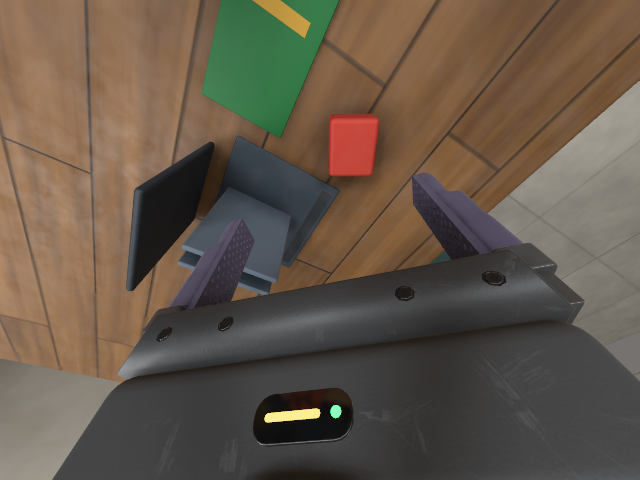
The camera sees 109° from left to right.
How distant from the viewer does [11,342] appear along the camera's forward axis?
1.768ft

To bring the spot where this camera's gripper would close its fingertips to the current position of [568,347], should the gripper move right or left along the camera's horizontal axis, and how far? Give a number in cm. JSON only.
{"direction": "right", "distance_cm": 3.9}

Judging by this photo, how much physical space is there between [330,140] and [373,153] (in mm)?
48

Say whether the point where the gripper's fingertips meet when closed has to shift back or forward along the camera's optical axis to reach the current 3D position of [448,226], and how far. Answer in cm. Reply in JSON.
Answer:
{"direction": "back", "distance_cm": 5.4}

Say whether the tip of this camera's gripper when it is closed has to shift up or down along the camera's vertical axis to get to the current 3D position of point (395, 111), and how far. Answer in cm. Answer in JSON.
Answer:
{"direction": "up", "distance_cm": 12.1}

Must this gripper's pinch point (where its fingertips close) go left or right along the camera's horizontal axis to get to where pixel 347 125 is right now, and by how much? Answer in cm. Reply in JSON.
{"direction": "right", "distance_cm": 2.3}

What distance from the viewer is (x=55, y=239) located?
1.175ft

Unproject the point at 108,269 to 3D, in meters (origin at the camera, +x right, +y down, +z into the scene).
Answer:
(-0.365, 0.051, 0.396)

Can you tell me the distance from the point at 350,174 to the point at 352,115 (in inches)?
2.32

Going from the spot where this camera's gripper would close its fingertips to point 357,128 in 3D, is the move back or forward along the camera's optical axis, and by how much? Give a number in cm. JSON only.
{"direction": "forward", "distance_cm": 7.7}

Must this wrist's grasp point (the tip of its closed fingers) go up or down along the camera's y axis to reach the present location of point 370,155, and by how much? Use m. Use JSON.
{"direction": "up", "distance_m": 0.071}

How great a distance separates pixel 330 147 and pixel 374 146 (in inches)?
1.81

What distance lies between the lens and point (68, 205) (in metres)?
0.322

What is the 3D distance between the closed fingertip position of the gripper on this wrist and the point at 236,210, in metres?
0.156

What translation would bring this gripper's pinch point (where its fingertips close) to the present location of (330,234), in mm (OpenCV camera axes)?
(12, 11, 197)

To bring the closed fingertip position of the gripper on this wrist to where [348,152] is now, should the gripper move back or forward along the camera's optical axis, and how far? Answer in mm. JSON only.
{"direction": "forward", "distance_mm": 91}

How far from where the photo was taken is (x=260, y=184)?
0.972 ft

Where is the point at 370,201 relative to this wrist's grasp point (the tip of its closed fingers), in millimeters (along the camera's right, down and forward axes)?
(66, -34, 164)

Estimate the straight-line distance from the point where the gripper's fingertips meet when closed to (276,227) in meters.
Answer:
0.145

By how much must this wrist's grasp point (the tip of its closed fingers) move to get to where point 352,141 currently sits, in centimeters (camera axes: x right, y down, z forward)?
(3.0, -8.2, 8.5)
